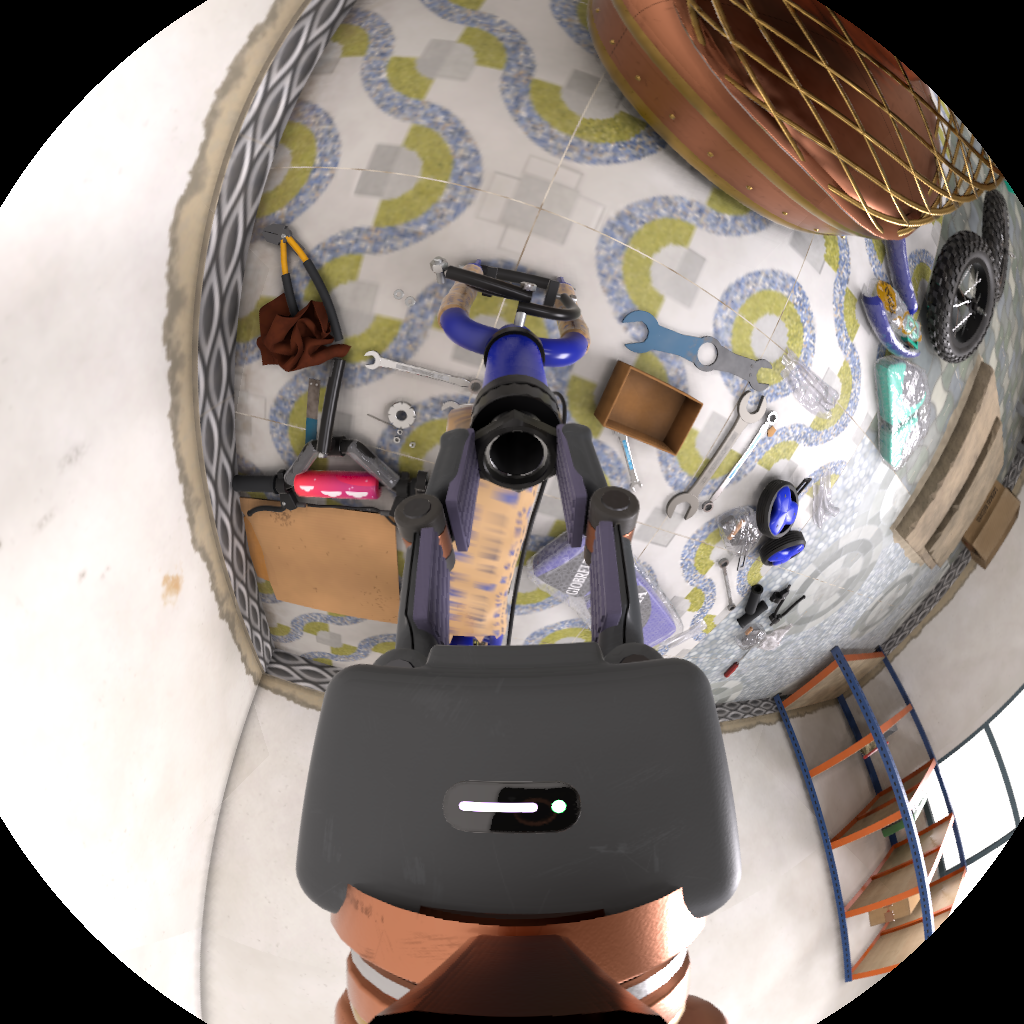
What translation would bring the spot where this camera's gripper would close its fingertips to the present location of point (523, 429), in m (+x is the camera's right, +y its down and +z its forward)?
(0.002, -0.016, -0.004)

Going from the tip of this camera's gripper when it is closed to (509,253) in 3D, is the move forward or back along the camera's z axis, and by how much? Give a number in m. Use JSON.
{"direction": "forward", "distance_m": 0.235}

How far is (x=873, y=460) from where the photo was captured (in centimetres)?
55.0

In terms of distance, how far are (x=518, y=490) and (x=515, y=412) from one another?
3.5 cm

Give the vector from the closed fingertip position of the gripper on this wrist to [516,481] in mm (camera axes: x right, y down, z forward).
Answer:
(0, 2, 17)

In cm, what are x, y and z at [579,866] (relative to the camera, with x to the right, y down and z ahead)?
(0.9, 4.7, 3.0)

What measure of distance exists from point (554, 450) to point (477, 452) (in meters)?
0.030

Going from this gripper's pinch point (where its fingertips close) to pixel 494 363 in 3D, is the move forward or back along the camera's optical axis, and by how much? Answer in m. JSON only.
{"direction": "forward", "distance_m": 0.049}

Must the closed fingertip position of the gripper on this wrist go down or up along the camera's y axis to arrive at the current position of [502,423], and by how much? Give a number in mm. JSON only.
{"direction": "up", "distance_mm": 18}

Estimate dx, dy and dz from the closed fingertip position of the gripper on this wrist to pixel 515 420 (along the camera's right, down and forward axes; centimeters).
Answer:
(-0.1, -1.9, -0.5)

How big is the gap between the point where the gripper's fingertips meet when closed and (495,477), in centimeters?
1.6

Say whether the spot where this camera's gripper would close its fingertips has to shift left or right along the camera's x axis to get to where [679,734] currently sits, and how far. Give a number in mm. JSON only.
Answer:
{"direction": "right", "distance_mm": 24}

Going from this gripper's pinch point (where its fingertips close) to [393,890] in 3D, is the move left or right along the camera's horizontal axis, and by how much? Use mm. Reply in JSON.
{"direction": "left", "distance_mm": 18}

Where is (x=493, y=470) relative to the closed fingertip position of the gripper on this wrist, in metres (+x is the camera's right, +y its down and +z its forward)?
(-0.010, -0.002, 0.015)

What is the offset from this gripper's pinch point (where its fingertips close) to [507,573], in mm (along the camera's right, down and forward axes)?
(-5, 62, 137)

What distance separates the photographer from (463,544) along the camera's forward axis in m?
0.120

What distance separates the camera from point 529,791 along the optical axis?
0.128ft

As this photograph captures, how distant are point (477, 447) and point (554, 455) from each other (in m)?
0.030

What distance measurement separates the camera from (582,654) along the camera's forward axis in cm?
6.0

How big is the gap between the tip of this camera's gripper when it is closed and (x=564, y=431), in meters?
0.024
